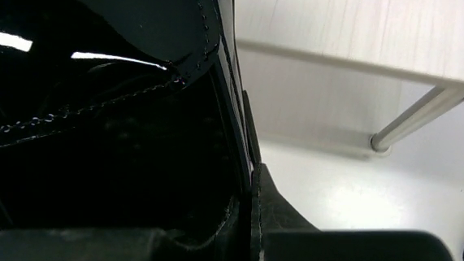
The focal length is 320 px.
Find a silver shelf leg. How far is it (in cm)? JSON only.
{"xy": [440, 100], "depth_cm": 28.0}
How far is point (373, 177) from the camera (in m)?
0.536
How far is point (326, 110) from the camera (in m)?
0.504
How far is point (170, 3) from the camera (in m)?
0.100
